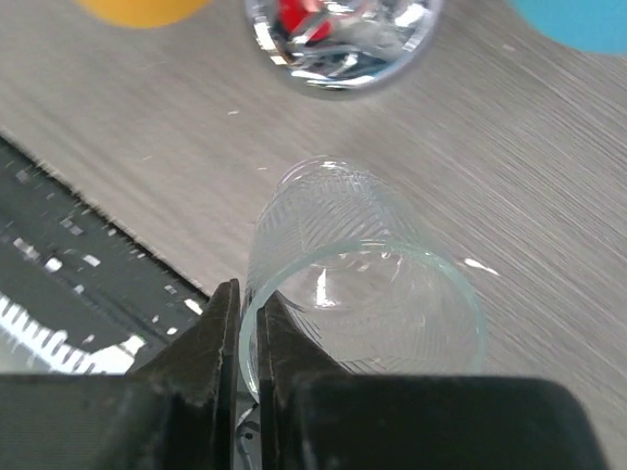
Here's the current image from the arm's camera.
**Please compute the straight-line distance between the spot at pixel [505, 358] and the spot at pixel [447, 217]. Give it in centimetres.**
12.3 centimeters

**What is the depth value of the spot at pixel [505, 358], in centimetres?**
39.0 centimeters

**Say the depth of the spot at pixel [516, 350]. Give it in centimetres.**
39.0 centimeters

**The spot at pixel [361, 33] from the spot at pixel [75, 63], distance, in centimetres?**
22.8 centimeters

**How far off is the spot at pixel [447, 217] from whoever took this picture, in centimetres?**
38.1 centimeters

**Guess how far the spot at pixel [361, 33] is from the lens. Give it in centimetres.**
35.8 centimeters

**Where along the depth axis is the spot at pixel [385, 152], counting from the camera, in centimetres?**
37.7 centimeters

